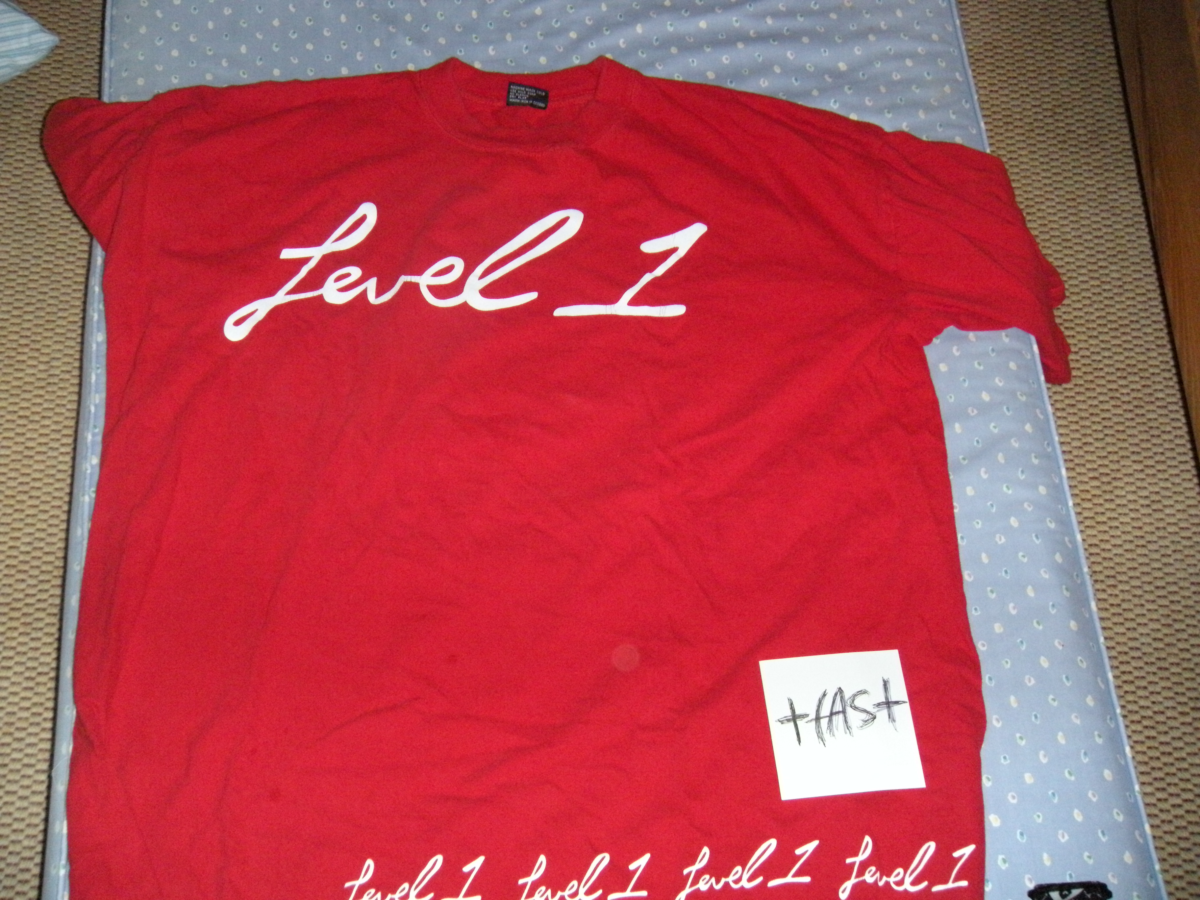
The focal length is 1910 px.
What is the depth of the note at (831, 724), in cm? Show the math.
Edge pixels: (769, 731), (912, 717)
Actual span ≈ 9.2 cm
Apparent span = √((912 − 769)² + (731 − 717)²) = 144 px
Depth = focal length × actual span / apparent span = 1910 × 9.2 / 144 = 122.0 cm
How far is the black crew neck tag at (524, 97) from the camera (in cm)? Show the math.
Edge pixels: (507, 93), (548, 98)
Actual span ≈ 3.2 cm
Apparent span = √((548 − 507)² + (98 − 93)²) = 41 px
Depth = focal length × actual span / apparent span = 1910 × 3.2 / 41 = 149.1 cm
